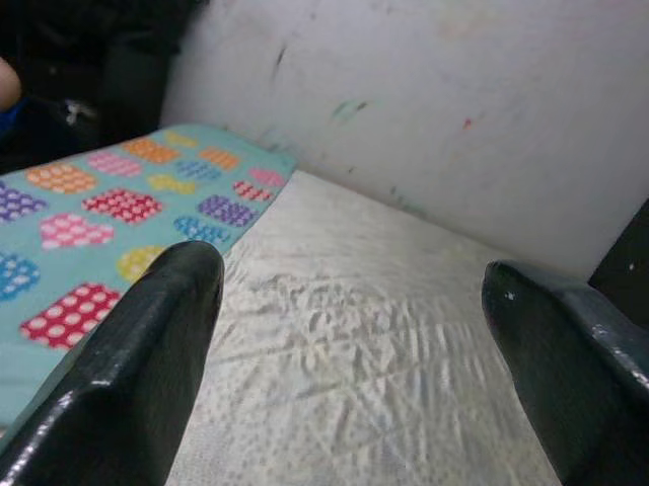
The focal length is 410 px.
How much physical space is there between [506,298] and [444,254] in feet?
4.178

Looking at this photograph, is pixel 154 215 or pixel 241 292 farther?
pixel 154 215

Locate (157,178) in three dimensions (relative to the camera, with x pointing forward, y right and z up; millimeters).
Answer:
(1048, -436, 166)

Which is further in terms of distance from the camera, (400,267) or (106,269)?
(400,267)

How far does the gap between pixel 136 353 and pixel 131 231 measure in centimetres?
83.6

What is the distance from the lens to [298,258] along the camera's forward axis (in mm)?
959

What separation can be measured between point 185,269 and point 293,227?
1015mm

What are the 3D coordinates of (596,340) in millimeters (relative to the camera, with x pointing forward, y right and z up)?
(64, 42, -15)

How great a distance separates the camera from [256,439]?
0.514m

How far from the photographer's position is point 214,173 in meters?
1.205

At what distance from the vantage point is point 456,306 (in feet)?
3.369

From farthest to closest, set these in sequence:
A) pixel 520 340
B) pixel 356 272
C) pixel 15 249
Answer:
pixel 356 272, pixel 15 249, pixel 520 340

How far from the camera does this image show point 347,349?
728mm

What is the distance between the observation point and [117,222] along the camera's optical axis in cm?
82.5

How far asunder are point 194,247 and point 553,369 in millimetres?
76

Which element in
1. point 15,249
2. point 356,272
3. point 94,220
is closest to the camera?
point 15,249

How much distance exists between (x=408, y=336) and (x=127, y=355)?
81.3cm

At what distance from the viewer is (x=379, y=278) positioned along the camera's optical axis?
101.1 cm

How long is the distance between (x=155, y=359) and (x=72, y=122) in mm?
1506

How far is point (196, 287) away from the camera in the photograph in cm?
8.1

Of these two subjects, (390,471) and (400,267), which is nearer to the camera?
(390,471)

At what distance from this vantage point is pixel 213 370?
23.14 inches

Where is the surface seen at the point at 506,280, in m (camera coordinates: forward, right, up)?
(0.088, 0.038, -0.008)
